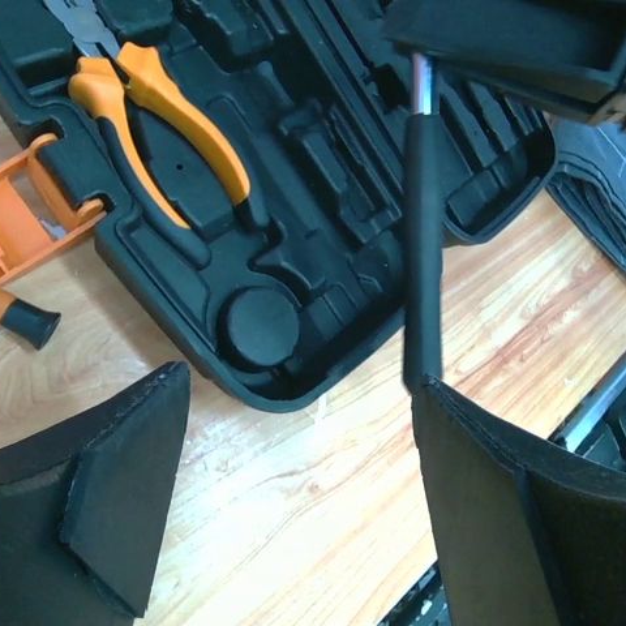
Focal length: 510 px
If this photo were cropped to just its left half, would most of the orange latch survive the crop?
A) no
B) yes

B)

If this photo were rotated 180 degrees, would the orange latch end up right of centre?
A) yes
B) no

A)

